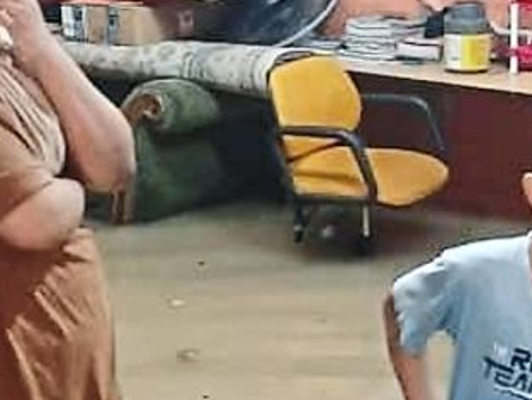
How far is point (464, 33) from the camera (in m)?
5.90
